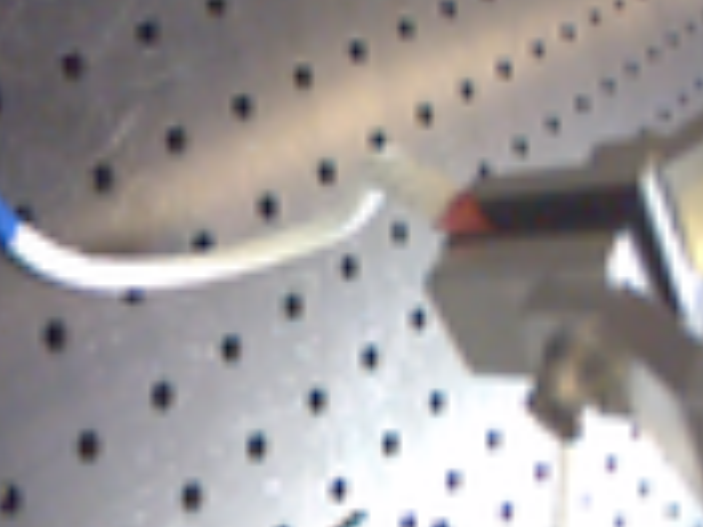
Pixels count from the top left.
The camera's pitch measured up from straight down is 40°.
